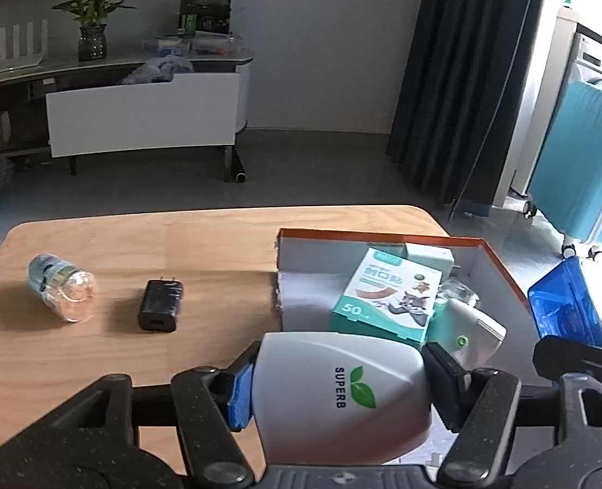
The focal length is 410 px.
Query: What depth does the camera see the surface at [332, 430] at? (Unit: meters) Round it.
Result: 0.11 m
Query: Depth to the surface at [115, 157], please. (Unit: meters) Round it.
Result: 1.48 m
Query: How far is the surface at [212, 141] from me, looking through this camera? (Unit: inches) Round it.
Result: 47 in
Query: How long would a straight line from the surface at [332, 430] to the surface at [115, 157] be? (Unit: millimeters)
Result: 1605 mm
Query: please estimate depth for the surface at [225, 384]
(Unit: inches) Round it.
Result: 4 in
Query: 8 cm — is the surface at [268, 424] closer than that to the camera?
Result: Nope
